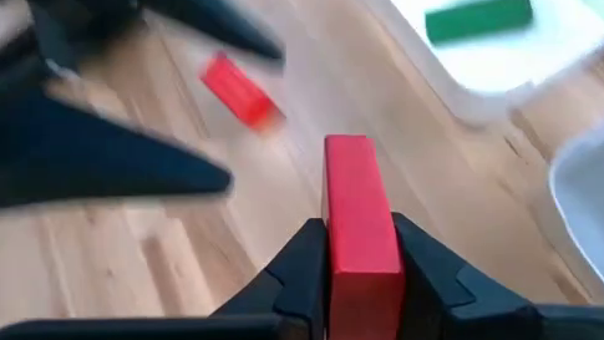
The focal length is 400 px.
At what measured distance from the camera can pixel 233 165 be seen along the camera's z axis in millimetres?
348

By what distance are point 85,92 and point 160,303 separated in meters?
0.236

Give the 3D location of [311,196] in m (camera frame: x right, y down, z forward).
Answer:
(0.008, 0.021, 0.320)

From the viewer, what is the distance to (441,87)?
0.310 metres

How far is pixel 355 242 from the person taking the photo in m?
0.085

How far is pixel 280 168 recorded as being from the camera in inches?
13.15

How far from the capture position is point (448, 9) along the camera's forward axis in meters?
0.305

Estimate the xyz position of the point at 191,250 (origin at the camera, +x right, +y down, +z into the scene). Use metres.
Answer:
(-0.092, 0.067, 0.340)

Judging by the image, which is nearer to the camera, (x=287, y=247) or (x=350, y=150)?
(x=287, y=247)

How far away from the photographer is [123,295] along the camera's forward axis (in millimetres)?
348

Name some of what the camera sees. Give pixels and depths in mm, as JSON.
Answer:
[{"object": "red bar block", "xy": [358, 219], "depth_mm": 92}]

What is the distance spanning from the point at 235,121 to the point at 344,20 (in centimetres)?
13.0

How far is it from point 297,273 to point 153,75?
37.5 centimetres

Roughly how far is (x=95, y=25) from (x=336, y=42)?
0.255 metres

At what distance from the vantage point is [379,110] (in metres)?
0.321

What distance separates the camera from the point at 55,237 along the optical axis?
1.269 ft

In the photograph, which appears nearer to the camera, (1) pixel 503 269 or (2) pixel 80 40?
(1) pixel 503 269

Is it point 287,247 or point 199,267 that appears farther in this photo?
point 199,267
